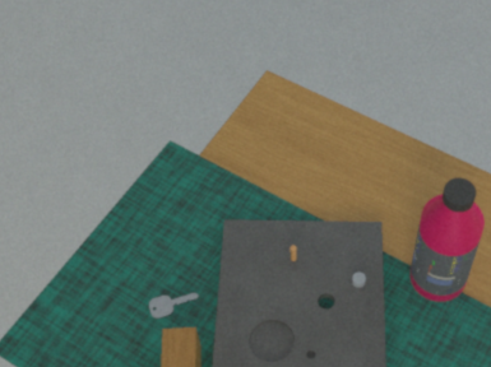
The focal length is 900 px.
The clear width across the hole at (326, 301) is 1.8 centimeters.
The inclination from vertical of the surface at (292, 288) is 90°.
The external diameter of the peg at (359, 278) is 1.4 centimeters.
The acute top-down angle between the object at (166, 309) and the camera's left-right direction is 17°.
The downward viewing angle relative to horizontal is 57°.
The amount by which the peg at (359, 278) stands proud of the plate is 0.8 centimeters.
